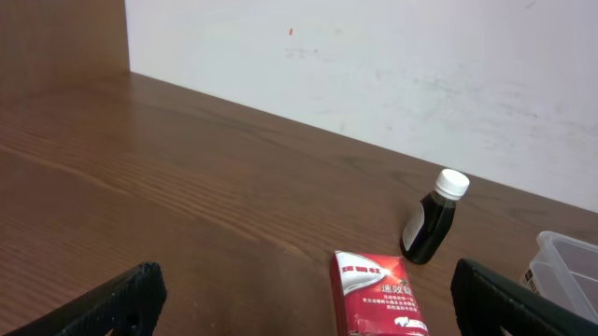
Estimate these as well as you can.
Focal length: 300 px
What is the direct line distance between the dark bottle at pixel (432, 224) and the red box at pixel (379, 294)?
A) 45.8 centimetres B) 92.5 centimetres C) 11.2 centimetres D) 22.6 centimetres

C

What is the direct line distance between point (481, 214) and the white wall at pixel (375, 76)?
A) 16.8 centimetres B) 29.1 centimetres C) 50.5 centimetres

B

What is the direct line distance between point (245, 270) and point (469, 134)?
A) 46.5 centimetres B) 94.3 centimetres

A

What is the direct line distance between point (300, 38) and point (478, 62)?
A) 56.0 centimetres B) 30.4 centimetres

B

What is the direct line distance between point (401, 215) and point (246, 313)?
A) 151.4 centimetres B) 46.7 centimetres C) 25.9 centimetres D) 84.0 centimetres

C

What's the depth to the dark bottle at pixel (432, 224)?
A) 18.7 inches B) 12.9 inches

B

